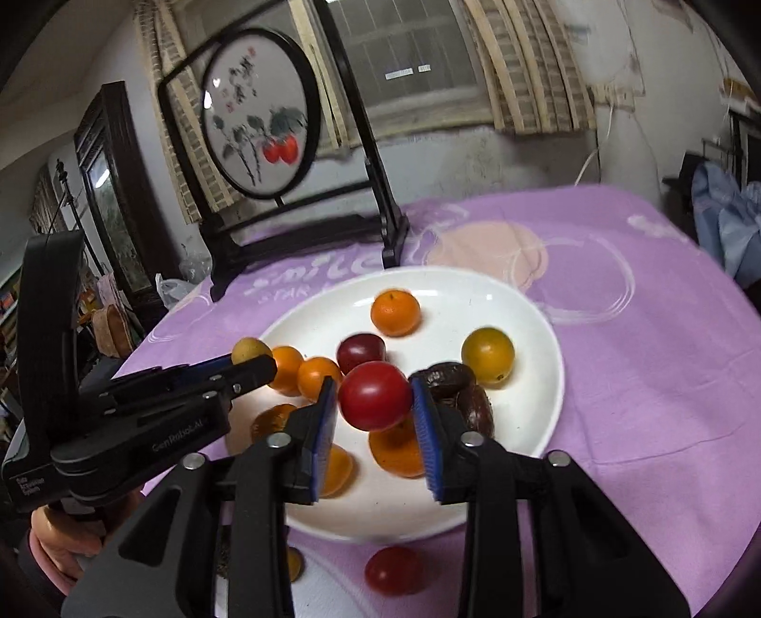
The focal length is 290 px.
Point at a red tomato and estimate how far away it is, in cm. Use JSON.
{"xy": [376, 393], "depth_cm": 11.1}
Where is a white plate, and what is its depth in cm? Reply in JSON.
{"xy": [384, 507], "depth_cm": 14.1}
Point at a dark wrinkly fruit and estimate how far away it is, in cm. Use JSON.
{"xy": [445, 381], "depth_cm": 16.3}
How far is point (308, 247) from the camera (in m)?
0.472
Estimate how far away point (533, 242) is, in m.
0.311
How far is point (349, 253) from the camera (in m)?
0.445
